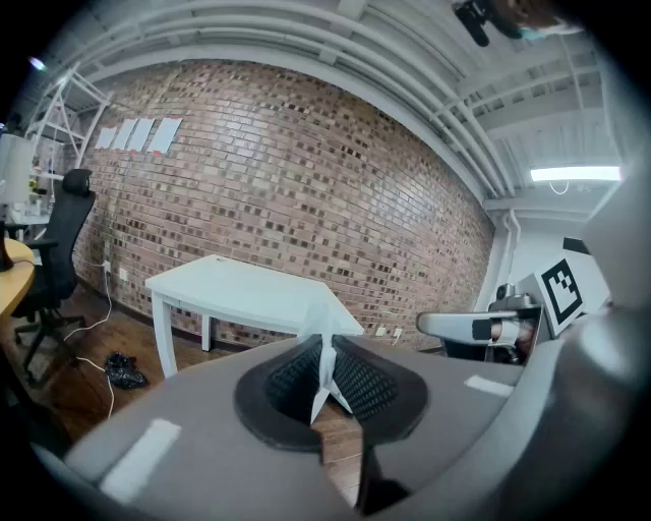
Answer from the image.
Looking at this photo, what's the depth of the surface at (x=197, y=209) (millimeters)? 813 millimeters.
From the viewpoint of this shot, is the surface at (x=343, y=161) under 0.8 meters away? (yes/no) No.
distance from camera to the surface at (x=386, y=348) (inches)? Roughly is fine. 3 inches.
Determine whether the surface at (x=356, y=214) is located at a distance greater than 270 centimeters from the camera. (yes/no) No.
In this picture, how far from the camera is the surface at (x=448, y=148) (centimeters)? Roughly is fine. 134 centimeters.
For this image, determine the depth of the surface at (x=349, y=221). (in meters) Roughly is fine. 1.13 meters.
